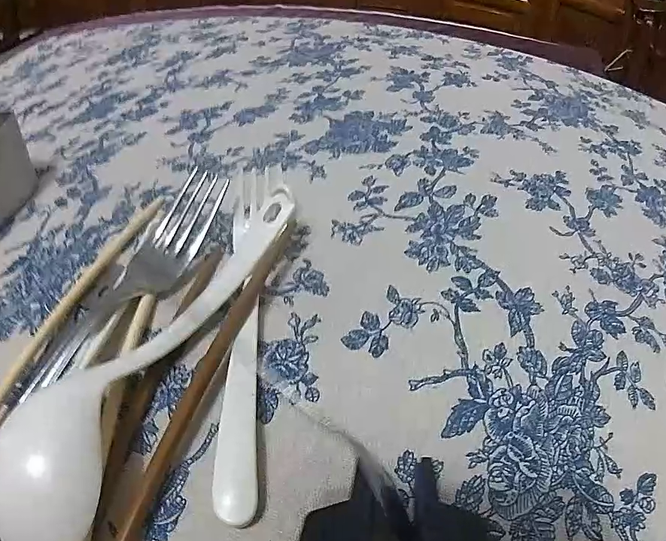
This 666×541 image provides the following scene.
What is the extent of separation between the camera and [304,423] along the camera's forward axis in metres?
0.14

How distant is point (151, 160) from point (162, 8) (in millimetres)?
1314

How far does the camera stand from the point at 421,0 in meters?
0.98

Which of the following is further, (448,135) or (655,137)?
(655,137)

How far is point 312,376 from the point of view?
15.6 cm

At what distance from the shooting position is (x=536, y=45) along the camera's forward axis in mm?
857

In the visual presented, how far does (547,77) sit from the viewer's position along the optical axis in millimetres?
397

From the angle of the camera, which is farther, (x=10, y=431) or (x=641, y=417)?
(x=641, y=417)

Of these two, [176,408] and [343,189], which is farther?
[343,189]

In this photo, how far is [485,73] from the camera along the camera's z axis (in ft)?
1.26

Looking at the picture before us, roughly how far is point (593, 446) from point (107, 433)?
0.16 m

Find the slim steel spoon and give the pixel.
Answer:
(369, 465)

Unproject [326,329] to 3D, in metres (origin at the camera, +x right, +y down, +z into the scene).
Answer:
(-0.003, 0.022, 0.170)

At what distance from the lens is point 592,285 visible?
0.615 feet

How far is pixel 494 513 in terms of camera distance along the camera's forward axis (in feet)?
0.39

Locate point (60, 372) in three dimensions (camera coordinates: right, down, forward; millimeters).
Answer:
(-101, 32, 146)

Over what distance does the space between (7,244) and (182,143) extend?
124 mm

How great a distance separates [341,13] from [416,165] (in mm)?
918
